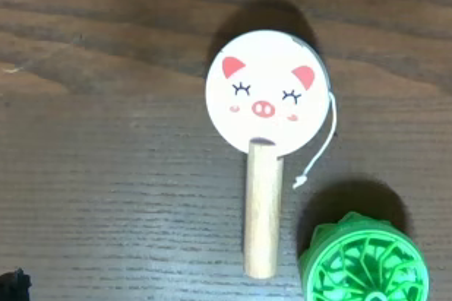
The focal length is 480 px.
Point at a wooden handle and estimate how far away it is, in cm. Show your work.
Pixel: (266, 167)
Edges: (260, 278), (265, 142)
Size in the image = √((265 − 260)² + (278 − 142)²) = 136 px
True size ≈ 5.9 cm
Depth = focal length × true size / size in the image = 480 × 5.9 / 136 = 20.8 cm
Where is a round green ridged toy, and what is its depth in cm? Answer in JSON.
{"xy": [363, 269], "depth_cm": 19.0}
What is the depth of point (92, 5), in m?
0.20
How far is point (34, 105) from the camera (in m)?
0.20
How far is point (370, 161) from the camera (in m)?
0.21
